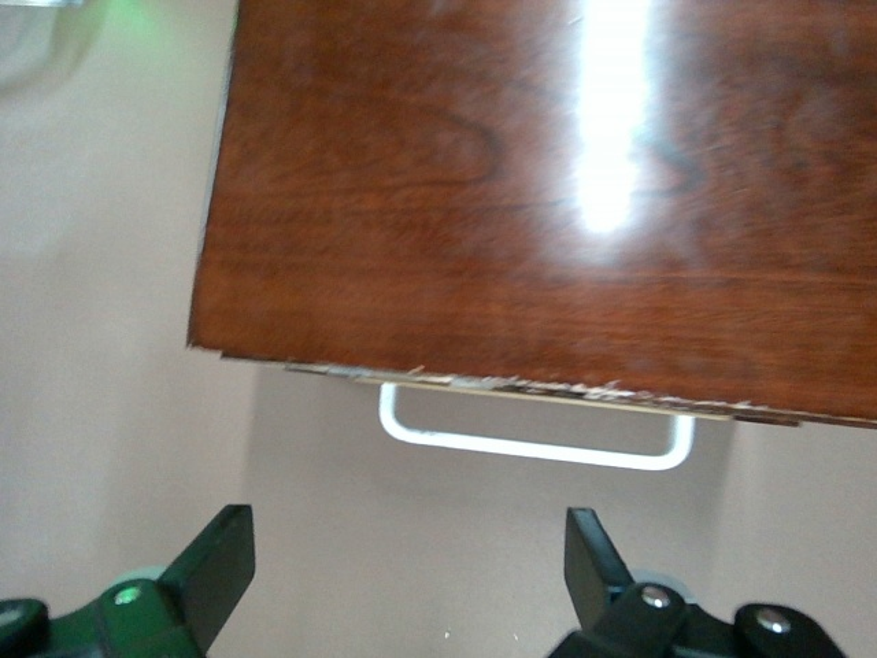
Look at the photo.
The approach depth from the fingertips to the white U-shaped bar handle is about 262 millimeters.
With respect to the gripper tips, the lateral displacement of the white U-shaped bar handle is 131 millimeters to the right.
